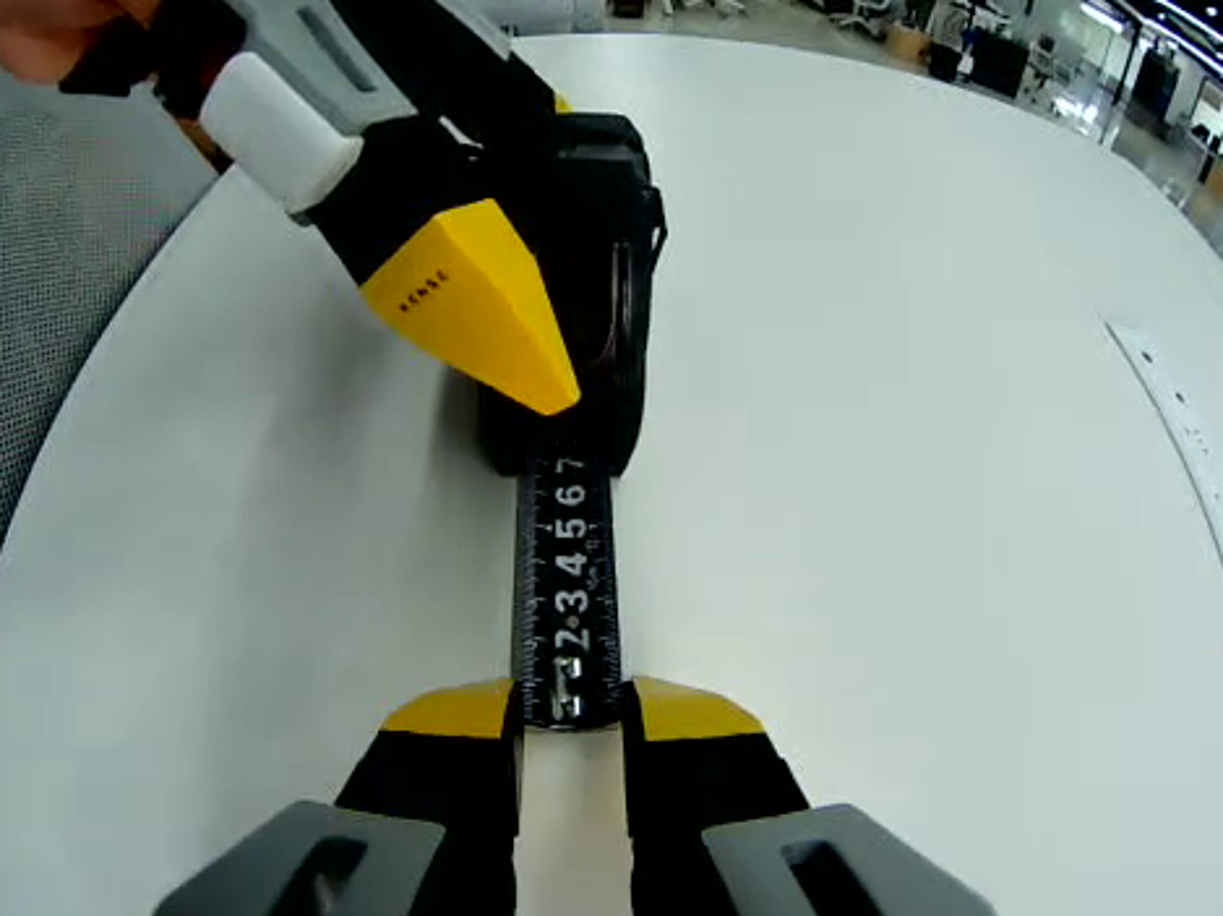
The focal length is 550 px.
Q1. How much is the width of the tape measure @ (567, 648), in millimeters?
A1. 23 millimeters

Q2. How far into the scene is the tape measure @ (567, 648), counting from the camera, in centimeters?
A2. 11.6 centimeters

